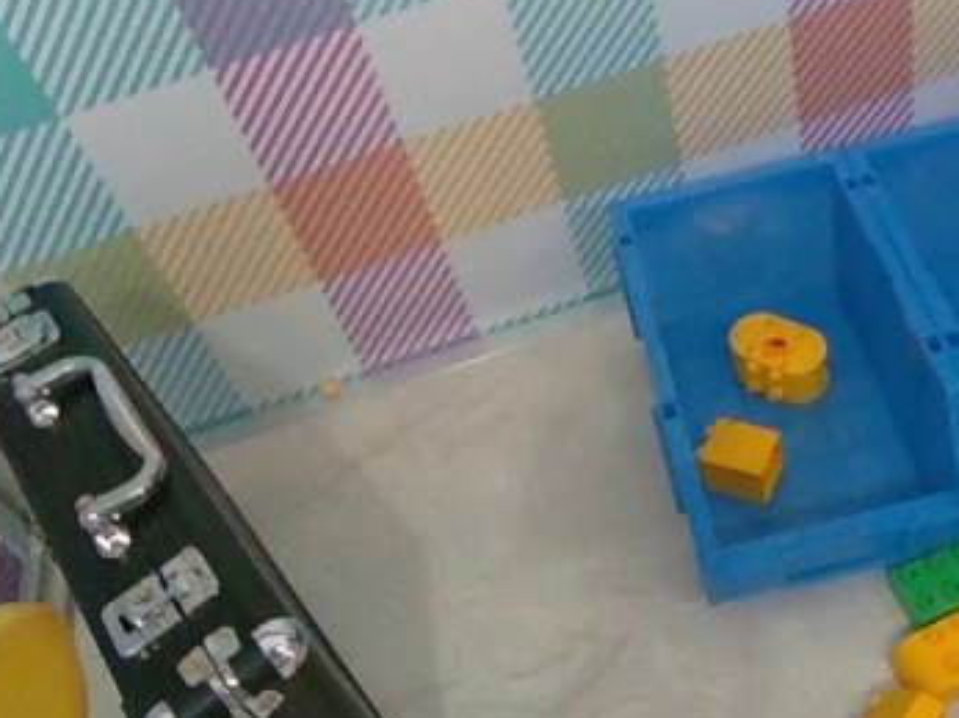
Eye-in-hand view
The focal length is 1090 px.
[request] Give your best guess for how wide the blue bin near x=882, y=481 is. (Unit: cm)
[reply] Around 15.2 cm
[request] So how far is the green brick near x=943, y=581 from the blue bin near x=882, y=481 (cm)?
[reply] Around 8.0 cm
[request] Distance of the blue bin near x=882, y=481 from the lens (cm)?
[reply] Around 64.0 cm
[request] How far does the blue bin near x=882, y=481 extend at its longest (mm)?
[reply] Around 245 mm
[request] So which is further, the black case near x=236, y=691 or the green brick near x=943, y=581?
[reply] The green brick
